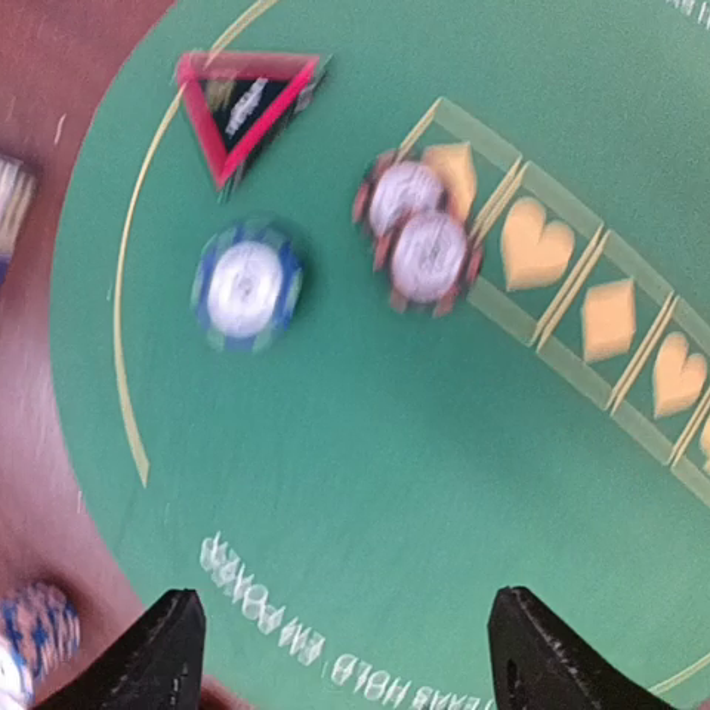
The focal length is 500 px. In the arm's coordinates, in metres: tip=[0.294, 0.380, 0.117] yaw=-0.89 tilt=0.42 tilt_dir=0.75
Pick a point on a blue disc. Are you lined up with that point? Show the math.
Blue disc: pixel (247, 284)
Going straight down, the gripper lands at: (354, 492)
Offset right in the image ≈ -0.036 m
Offset up in the image ≈ 0.081 m
Image right, in the arm's axes = (cos(yaw), sin(yaw)) = (cos(-0.89), sin(-0.89)) = (0.629, -0.777)
Image up, in the arm's axes = (-sin(yaw), cos(yaw)) = (0.777, 0.629)
Move = offset right × image right + offset up × image up = -0.036 × (0.629, -0.777) + 0.081 × (0.777, 0.629) = (0.040, 0.079) m
Target = tip + move = (0.294, 0.380) + (0.040, 0.079) = (0.334, 0.459) m
Length of the move = √(0.040² + 0.079²) = 0.089 m
Lined up (within 0.02 m)? 0.089 ≥ 0.02, so no
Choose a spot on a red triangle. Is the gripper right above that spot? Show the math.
Red triangle: pixel (258, 85)
Going straight down, the gripper lands at: (354, 492)
Offset right in the image ≈ -0.034 m
Offset up in the image ≈ 0.164 m
Image right, in the arm's axes = (cos(yaw), sin(yaw)) = (cos(-0.89), sin(-0.89)) = (0.629, -0.777)
Image up, in the arm's axes = (-sin(yaw), cos(yaw)) = (0.777, 0.629)
Move = offset right × image right + offset up × image up = -0.034 × (0.629, -0.777) + 0.164 × (0.777, 0.629) = (0.106, 0.130) m
Target = tip + move = (0.294, 0.380) + (0.106, 0.130) = (0.400, 0.510) m
Length of the move = √(0.106² + 0.130²) = 0.168 m
Lined up (within 0.02 m)? 0.168 ≥ 0.02, so no
